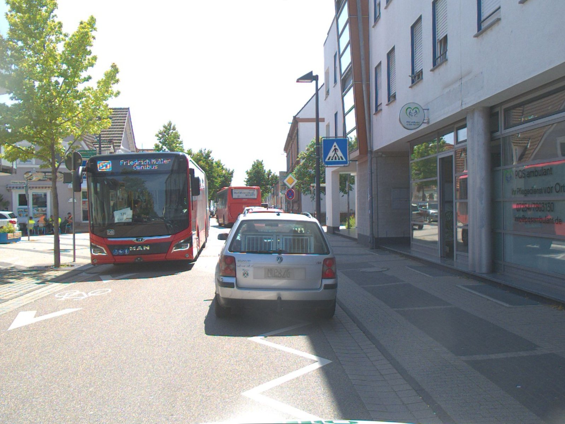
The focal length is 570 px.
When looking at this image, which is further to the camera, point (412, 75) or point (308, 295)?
point (412, 75)

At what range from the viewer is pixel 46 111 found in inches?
580

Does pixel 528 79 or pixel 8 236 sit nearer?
pixel 528 79

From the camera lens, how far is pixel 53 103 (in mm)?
16091

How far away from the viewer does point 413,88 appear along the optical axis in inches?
571

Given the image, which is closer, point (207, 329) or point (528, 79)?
point (207, 329)

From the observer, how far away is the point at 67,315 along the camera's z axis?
856 cm

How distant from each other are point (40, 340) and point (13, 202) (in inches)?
1366

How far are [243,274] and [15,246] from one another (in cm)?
2014

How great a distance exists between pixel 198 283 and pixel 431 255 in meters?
6.27

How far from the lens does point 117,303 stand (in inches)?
372

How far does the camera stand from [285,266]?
23.9ft

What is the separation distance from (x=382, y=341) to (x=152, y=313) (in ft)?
11.9

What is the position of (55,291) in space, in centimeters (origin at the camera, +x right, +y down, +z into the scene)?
(-455, 152, 1147)

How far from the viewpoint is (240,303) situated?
727 centimetres

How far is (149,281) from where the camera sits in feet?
40.8

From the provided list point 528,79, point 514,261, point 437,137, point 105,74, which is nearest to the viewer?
point 528,79

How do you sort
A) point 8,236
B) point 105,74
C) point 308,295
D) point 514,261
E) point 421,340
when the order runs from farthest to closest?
point 8,236 → point 105,74 → point 514,261 → point 308,295 → point 421,340

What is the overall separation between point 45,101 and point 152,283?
20.7 ft

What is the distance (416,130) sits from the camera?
1436cm

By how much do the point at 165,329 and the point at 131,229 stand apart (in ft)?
24.0

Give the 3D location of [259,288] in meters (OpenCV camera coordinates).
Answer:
(-0.30, 0.94, 7.32)

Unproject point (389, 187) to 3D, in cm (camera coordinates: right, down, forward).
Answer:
(364, -80, 1942)
